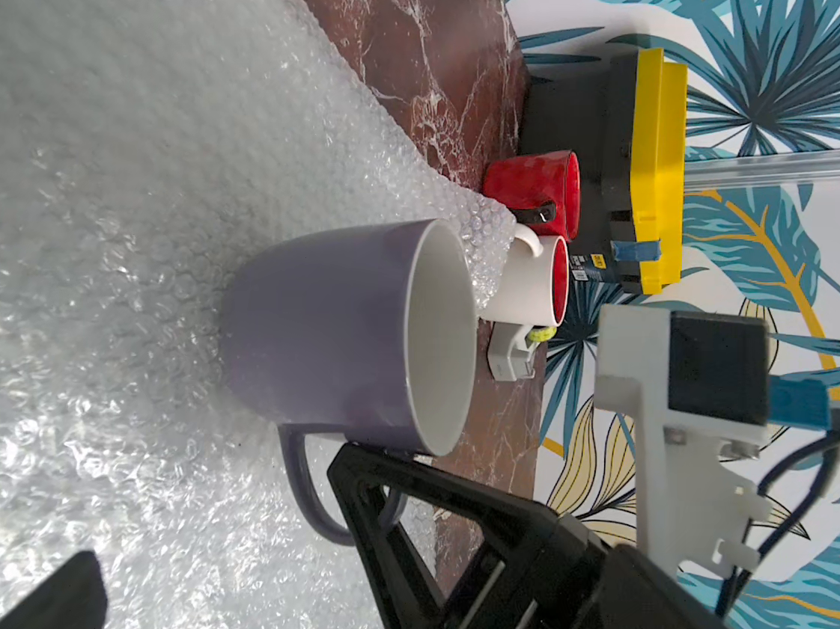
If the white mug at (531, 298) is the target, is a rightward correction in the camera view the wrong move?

No.

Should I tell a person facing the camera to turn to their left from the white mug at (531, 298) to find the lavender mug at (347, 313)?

No.

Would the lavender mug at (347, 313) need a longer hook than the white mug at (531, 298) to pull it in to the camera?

No.

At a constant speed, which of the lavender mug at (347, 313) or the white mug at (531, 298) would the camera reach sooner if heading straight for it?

The lavender mug.

